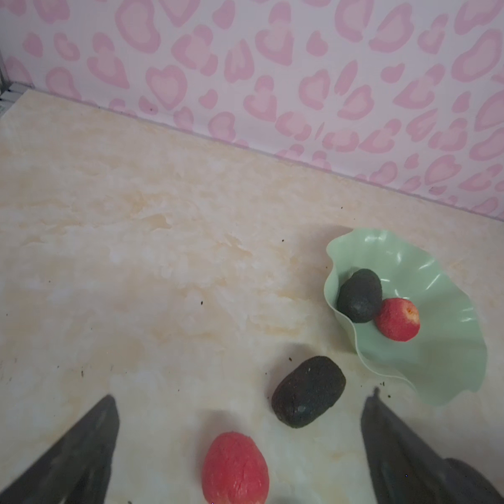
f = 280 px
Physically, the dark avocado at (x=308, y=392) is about 0.082 m in length.
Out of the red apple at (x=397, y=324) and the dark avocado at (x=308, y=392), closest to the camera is the dark avocado.
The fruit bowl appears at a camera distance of 0.368 m.
